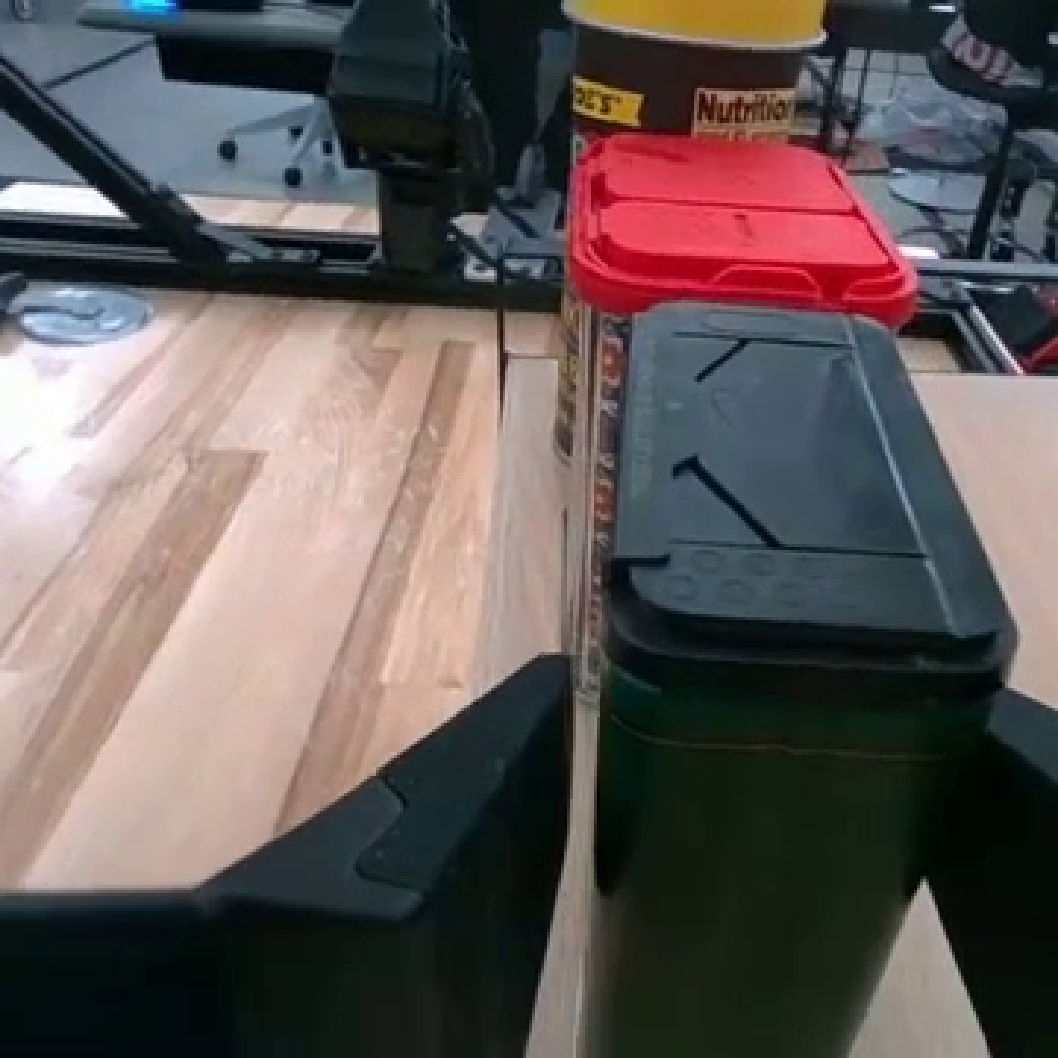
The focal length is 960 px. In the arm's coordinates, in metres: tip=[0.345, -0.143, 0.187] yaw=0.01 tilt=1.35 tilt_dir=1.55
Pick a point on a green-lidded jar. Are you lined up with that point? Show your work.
Green-lidded jar: pixel (812, 636)
Spot straight below the gripper: (744, 693)
Error right in the image ≈ -0.002 m
Error up in the image ≈ -0.026 m (measured in the arm's xy plane; from this camera angle, the point appears above the landing spot)
Image right, in the arm's axes = (cos(yaw), sin(yaw)) = (cos(0.01), sin(0.01)) = (1.000, 0.010)
Image up, in the arm's axes = (-sin(yaw), cos(yaw)) = (-0.010, 1.000)
Move = error right * image right + error up * image up = -0.002 * (1.000, 0.010) + (-0.026) * (-0.010, 1.000) = (-0.002, -0.026) m
New position = tip + move = (0.345, -0.143) + (-0.002, -0.026) = (0.343, -0.169) m
Length of the move = sqrt((-0.002)^2 + (-0.026)^2) = 0.026 m
Lined up (within 0.02 m)? 0.026 >= 0.02, so no
